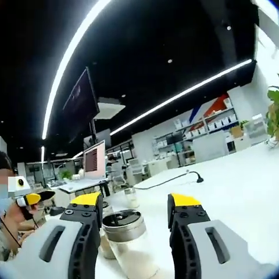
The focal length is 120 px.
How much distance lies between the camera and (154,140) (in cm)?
563.1

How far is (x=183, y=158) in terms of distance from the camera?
5012mm

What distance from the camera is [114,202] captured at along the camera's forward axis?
0.575 meters

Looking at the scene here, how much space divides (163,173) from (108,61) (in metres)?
2.376

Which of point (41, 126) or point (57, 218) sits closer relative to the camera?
point (57, 218)

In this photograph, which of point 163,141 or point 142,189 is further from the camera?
point 163,141

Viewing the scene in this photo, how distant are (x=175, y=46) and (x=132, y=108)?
2.735 metres

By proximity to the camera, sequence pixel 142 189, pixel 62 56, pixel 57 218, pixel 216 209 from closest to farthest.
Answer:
pixel 216 209, pixel 57 218, pixel 142 189, pixel 62 56

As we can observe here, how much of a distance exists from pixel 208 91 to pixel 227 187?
508.9 cm

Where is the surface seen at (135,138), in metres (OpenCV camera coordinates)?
(-0.203, -0.041, 5.724)

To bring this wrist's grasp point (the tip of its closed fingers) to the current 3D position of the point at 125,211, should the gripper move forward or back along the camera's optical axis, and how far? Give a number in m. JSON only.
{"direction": "forward", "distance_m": 0.021}

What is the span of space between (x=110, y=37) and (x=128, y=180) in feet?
13.427

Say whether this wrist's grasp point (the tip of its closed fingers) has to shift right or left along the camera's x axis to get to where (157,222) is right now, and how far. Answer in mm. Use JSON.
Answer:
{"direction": "right", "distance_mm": 45}

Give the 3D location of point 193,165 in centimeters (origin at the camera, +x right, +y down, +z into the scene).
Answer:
(51.7, 24.5, 106.9)

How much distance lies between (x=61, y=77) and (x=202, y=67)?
358.6 cm

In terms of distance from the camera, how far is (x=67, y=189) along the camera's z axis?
1.854ft

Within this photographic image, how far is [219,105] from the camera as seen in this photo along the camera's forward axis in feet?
13.993

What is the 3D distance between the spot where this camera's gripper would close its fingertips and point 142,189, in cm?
66.8

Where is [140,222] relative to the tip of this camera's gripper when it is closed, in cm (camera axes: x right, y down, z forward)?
(-0.5, 4.4, -0.6)

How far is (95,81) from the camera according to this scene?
2.586 metres

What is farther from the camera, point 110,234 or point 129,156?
point 129,156

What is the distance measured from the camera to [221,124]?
13.527 feet

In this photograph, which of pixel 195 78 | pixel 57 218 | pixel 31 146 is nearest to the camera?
pixel 57 218

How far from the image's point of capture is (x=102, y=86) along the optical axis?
2.869 metres

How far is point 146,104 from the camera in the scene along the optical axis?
14.404ft

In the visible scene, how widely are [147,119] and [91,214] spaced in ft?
18.027

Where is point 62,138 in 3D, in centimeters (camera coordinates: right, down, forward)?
(-335.1, -3.5, 460.7)
